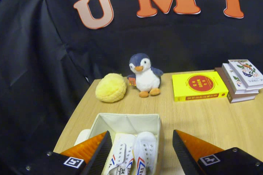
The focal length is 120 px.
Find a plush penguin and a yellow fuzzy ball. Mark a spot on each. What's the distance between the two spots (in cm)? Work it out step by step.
Plush penguin: pixel (145, 74), depth ≈ 55.2 cm
Yellow fuzzy ball: pixel (111, 87), depth ≈ 54.8 cm
Gap across the image ≈ 17.3 cm
Depth gap = 55.2 - 54.8 = 0.4 cm
Total distance = √(gap across the image² + depth gap²) = √(17.3² + 0.4²) = 17.3 cm
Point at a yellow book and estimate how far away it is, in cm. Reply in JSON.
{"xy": [199, 85], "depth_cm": 52.6}
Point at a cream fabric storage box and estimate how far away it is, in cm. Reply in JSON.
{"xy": [127, 121], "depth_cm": 33.1}
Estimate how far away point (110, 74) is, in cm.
63.5
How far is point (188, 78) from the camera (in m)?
0.591
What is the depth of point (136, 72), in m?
0.554
